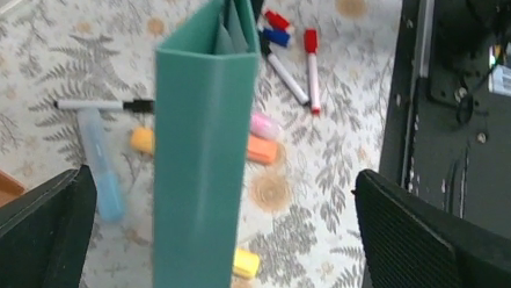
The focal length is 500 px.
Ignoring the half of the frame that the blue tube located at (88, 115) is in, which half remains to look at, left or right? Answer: Right
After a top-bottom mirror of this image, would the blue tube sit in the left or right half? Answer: Left
